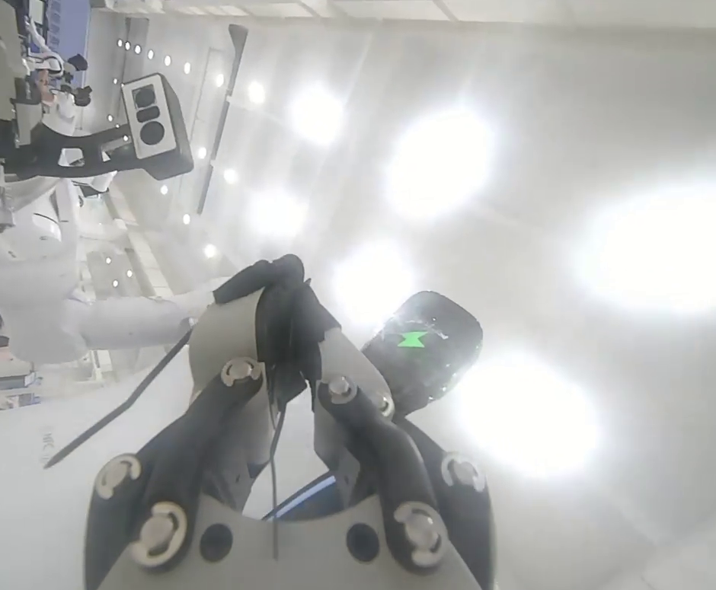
Q: Where along the depth axis is point (350, 52), counting from the camera?
A: 4.69 metres
Q: Where along the depth axis is point (111, 62), counting from the camera?
A: 5.83 metres
Q: Where along the depth axis is point (569, 87), counting from the camera?
A: 3.75 metres
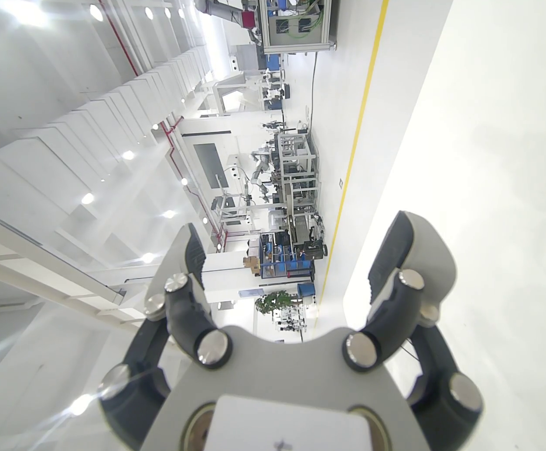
Q: Where along the depth axis is point (244, 214), counting from the camera?
A: 4.90 metres
Q: Where along the depth axis is point (102, 297), counting from the camera?
A: 4.11 metres
Q: Where along the depth axis is point (246, 272), counting from the camera?
A: 5.93 metres
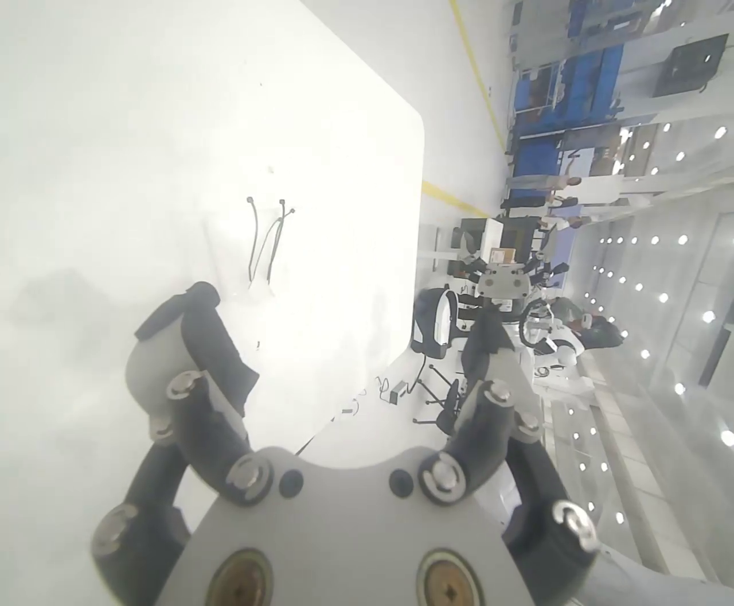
Q: Where along the depth axis is point (97, 511), counting from the camera?
A: 0.21 metres
Q: Where along the depth axis is point (478, 388), counting from the camera?
A: 0.08 metres
Q: Where along the depth axis is point (467, 160), counting from the camera?
A: 3.24 metres
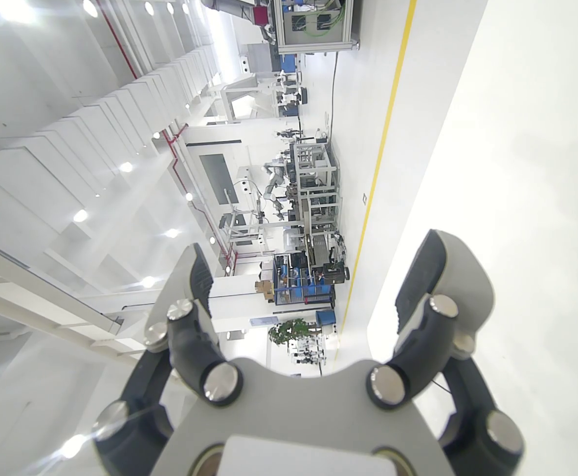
Q: Where along the depth axis is point (539, 24), counting from the camera?
A: 0.16 metres
Q: Where along the depth axis is point (438, 191), counting from the camera?
A: 0.32 metres
Q: Where along the depth axis is point (357, 129), counting from the camera?
A: 2.74 metres
